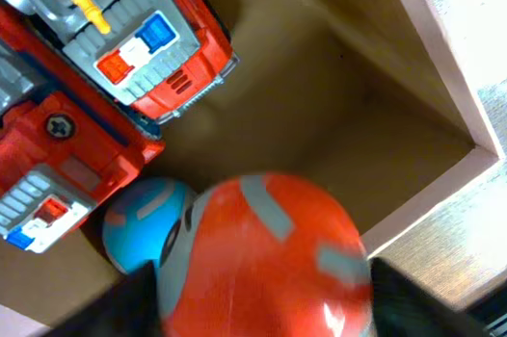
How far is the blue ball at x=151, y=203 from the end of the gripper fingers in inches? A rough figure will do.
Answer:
4 inches
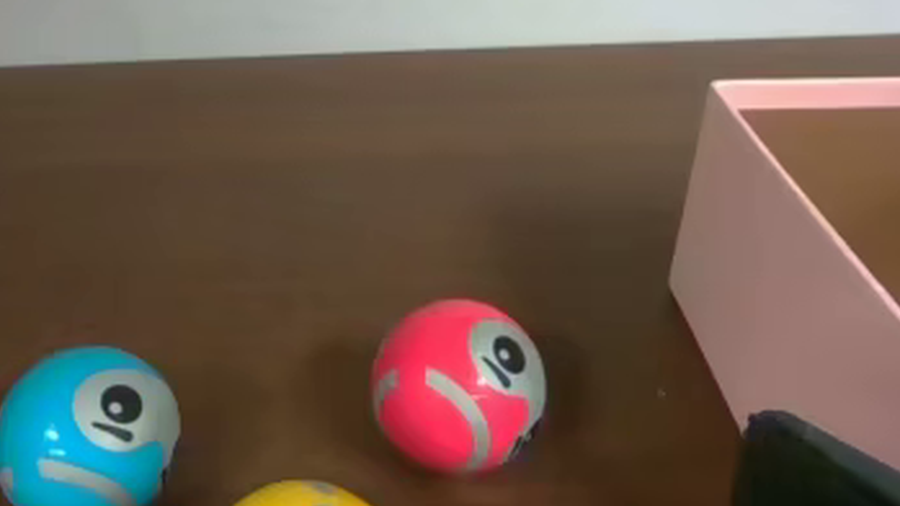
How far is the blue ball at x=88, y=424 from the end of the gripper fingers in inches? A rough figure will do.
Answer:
7 inches
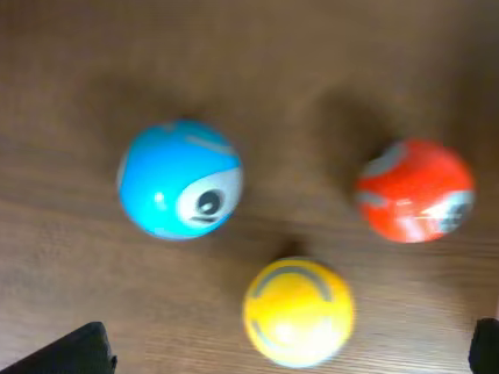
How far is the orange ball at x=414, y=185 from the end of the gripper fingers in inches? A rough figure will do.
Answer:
5 inches
